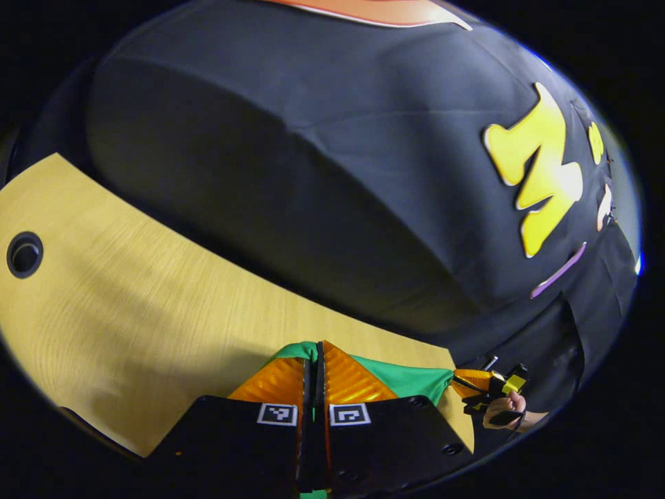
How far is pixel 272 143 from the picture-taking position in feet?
0.56

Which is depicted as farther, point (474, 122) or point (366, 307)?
point (366, 307)

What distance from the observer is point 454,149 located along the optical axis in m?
0.19

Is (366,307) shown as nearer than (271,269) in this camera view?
No

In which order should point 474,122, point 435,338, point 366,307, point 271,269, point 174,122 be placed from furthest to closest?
point 435,338, point 366,307, point 271,269, point 474,122, point 174,122

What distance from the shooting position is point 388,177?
0.678 ft

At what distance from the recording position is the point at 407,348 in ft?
1.29

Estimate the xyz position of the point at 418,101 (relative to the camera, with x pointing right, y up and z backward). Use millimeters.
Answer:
(85, 160, -155)

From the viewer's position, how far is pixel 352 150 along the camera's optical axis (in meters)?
0.18

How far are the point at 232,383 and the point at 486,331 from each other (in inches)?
31.31

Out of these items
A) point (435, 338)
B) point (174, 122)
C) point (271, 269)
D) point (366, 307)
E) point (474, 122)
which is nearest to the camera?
point (174, 122)

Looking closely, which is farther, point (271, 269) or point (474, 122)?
point (271, 269)

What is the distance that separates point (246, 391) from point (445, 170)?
267 millimetres

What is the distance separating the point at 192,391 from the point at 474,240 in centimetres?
37.7

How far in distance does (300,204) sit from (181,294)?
153 millimetres

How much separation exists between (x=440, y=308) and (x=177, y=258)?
434 millimetres

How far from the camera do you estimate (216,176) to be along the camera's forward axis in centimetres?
18.1

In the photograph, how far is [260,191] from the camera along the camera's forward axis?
0.20 meters

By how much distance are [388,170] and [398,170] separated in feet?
0.03

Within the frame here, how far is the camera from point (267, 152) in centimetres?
17.5

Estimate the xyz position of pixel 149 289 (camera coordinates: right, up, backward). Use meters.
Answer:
(-0.157, -0.039, -0.141)

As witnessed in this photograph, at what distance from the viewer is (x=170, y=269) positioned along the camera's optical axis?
0.564ft

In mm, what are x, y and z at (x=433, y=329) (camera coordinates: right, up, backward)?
(235, -205, -441)
